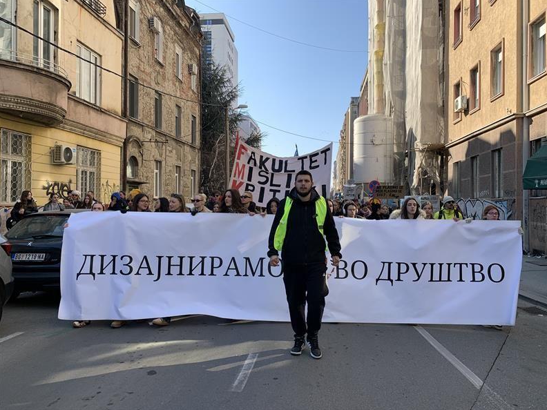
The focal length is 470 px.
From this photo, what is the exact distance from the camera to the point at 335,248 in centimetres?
512

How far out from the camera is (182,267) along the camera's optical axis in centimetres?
642

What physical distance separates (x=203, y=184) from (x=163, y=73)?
12353mm

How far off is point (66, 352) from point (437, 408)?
3776 mm

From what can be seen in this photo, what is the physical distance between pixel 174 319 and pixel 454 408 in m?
3.89

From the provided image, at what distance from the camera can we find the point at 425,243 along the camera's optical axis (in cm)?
640

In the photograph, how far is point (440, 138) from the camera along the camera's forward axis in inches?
997

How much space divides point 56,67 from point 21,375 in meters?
13.2

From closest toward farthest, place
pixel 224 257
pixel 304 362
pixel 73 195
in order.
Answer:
pixel 304 362 < pixel 224 257 < pixel 73 195

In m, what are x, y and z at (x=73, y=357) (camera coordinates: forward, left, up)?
(4.91, 2.07, -1.59)

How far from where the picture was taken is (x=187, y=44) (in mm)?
30157

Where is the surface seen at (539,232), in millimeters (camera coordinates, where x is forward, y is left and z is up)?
(13955, -7850, -806)

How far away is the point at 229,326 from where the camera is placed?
6207 mm

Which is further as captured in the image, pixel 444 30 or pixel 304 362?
pixel 444 30

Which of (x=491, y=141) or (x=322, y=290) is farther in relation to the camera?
(x=491, y=141)

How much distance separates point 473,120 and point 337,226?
51.0 feet

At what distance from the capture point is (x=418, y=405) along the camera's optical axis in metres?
3.83

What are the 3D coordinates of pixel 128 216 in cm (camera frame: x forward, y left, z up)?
(648, 199, -16)

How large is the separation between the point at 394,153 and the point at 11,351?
34537 mm

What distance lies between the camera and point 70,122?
16.2m

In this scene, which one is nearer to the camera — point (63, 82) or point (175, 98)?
point (63, 82)

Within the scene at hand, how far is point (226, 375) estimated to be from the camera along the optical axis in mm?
4418

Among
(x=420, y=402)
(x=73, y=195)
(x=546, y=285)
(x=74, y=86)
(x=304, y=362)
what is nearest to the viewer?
(x=420, y=402)
